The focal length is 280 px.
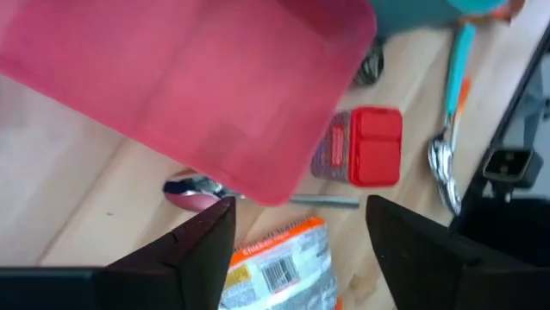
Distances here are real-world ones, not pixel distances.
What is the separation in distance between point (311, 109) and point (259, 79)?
0.191ft

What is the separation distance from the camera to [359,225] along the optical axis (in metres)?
0.313

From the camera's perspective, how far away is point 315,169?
286 mm

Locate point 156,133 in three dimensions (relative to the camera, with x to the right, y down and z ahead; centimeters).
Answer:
(-10.4, -1.9, 24.6)

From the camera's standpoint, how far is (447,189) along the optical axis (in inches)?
12.88

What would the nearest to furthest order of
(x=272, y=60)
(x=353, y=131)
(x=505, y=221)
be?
(x=353, y=131) → (x=272, y=60) → (x=505, y=221)

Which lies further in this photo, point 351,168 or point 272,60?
point 272,60

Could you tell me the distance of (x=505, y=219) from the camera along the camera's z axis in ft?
1.223

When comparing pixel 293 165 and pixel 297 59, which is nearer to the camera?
pixel 293 165

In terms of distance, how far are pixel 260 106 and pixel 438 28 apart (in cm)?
24.9

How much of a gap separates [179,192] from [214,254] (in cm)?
16.2

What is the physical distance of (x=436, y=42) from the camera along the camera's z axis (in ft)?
1.115

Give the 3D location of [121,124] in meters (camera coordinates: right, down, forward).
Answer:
(-0.131, -0.026, 0.237)

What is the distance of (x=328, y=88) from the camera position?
0.860 feet

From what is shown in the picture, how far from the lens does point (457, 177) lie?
0.357m

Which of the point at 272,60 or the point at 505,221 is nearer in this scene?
the point at 272,60

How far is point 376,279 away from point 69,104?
0.354 m

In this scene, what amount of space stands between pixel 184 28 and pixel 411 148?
27.8 cm

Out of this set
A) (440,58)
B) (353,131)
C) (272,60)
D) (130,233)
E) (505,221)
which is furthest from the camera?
(505,221)

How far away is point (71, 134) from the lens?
22.7 cm

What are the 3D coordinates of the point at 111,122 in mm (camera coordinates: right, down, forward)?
(-137, -28, 235)

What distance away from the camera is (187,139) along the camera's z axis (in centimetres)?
25.4

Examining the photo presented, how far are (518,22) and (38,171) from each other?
58.1cm
